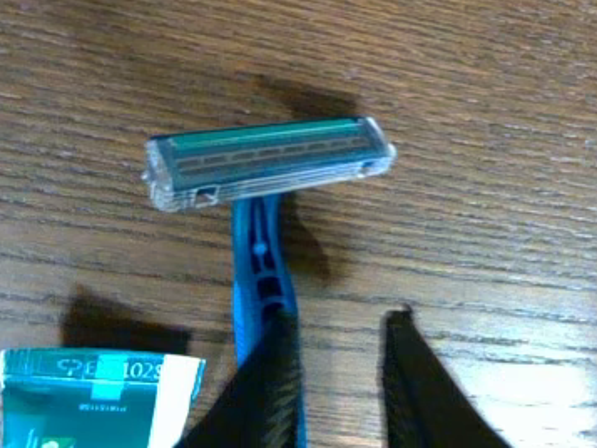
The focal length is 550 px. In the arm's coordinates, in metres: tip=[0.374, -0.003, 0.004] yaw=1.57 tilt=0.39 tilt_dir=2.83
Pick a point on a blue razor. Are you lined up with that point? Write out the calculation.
Blue razor: pixel (234, 164)
Spot straight below the gripper: (331, 307)
Error right in the image ≈ -0.018 m
Error up in the image ≈ 0.031 m
Image right, in the arm's axes = (cos(yaw), sin(yaw)) = (cos(1.57), sin(1.57)) = (0.001, 1.000)
Image up, in the arm's axes = (-sin(yaw), cos(yaw)) = (-1.000, 0.001)
Move = error right × image right + error up × image up = -0.018 × (0.001, 1.000) + 0.031 × (-1.000, 0.001) = (-0.031, -0.018) m
Target = tip + move = (0.374, -0.003) + (-0.031, -0.018) = (0.343, -0.021) m
Length of the move = √((-0.031)² + (-0.018)²) = 0.036 m
Lined up (within 0.02 m)? 0.036 ≥ 0.02, so no
